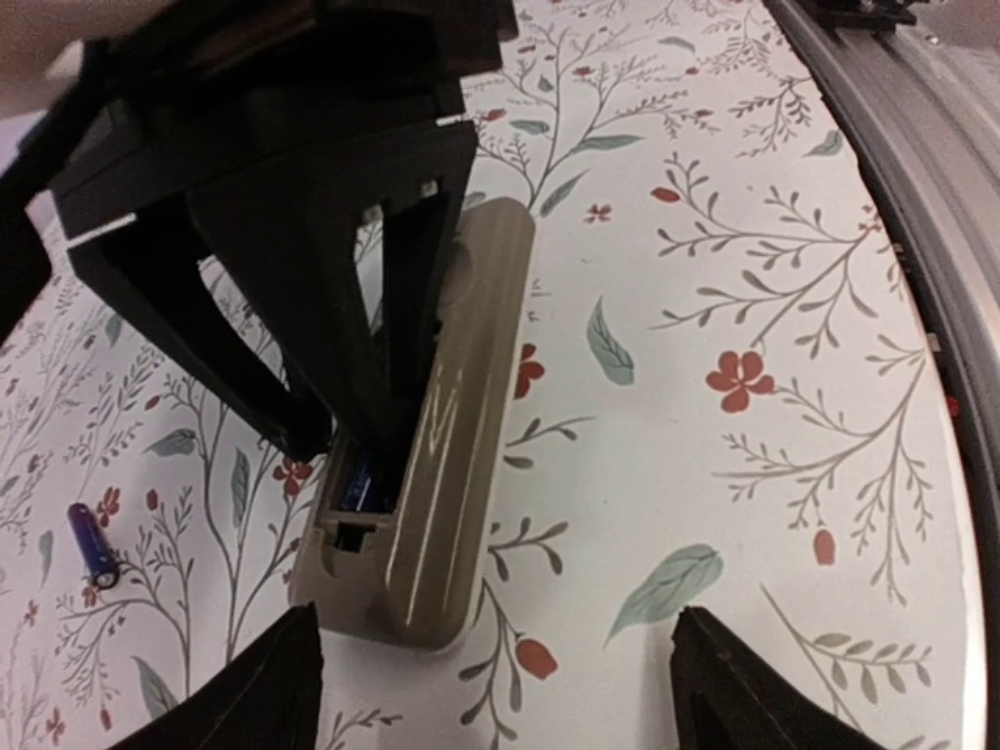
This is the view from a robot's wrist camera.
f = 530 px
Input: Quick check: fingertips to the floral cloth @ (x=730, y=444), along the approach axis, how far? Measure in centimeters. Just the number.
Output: 4.0
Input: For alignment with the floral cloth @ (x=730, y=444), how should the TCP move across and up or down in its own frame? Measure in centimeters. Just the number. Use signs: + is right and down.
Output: (+5.7, -1.8)
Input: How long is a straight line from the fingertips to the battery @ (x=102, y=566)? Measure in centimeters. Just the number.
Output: 14.8
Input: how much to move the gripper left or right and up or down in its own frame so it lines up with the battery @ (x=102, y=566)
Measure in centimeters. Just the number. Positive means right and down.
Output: (-13.9, +3.8)
